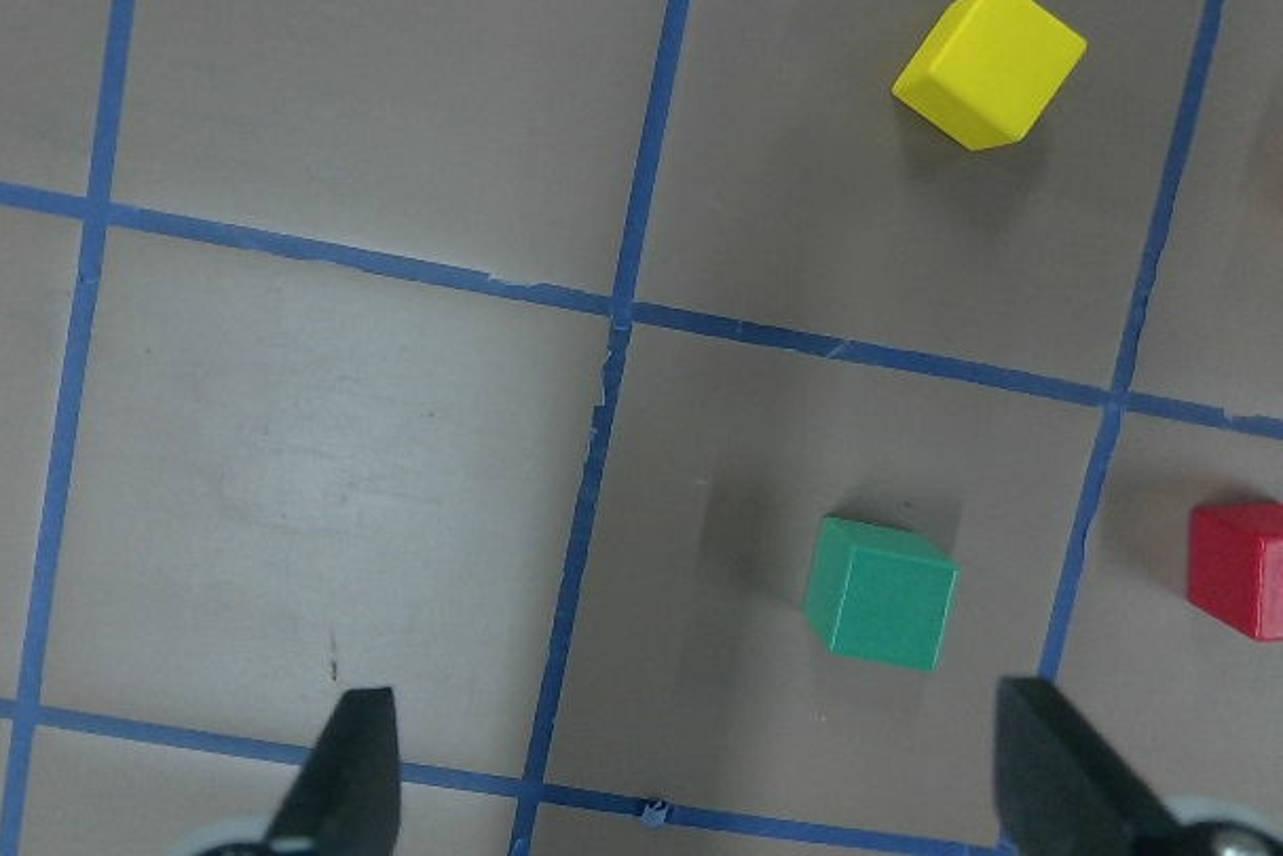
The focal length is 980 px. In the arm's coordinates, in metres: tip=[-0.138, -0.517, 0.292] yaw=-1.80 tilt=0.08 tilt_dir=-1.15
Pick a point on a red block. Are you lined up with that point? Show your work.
Red block: at (1237, 537)
Spot straight below the gripper: (605, 430)
Gap right in the image ≈ 0.290 m
Gap up in the image ≈ -0.053 m
Image right, in the arm's axes = (cos(yaw), sin(yaw)) = (cos(-1.80), sin(-1.80)) = (-0.227, -0.974)
Image up, in the arm's axes = (-sin(yaw), cos(yaw)) = (0.974, -0.227)
Move = gap right · image right + gap up · image up = 0.290 · (-0.227, -0.974) + (-0.053) · (0.974, -0.227) = (-0.117, -0.270) m
Target = tip + move = (-0.138, -0.517) + (-0.117, -0.270) = (-0.255, -0.787) m
Distance to move = √((-0.117)² + (-0.270)²) = 0.294 m
Lined up (within 0.02 m)? 0.294 ≥ 0.02, so no
